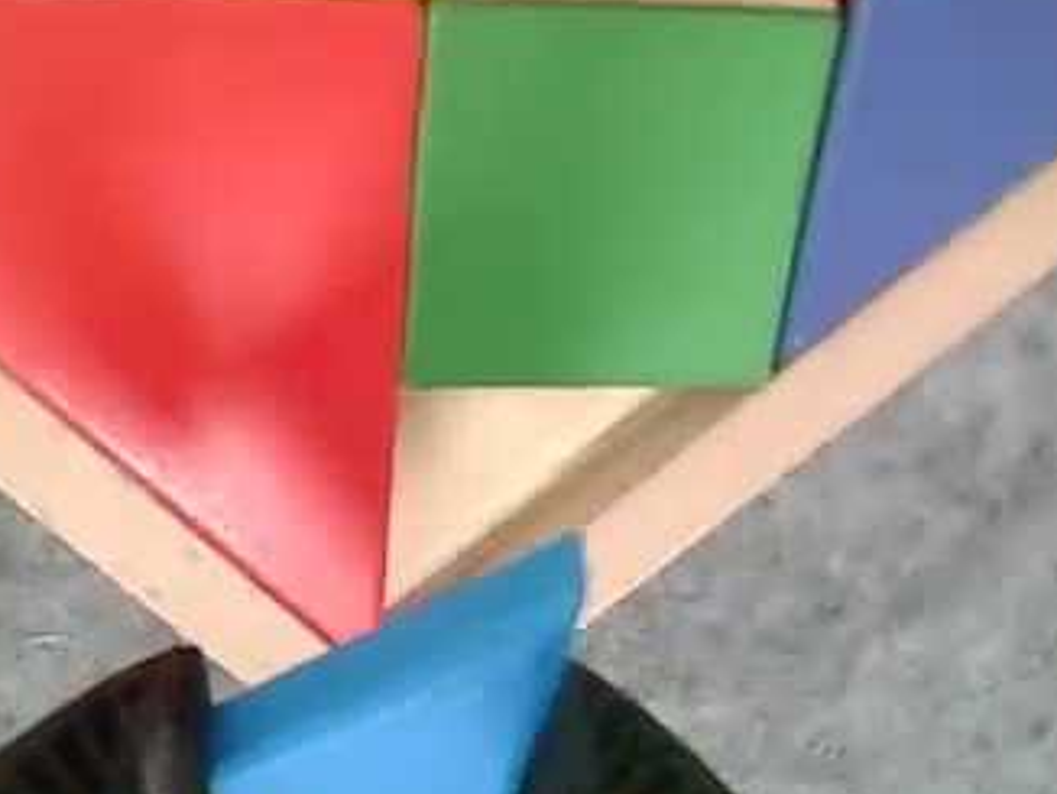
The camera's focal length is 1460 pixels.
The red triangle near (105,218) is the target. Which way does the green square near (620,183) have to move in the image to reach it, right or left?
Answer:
Left.
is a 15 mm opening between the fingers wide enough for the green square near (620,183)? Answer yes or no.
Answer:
No.
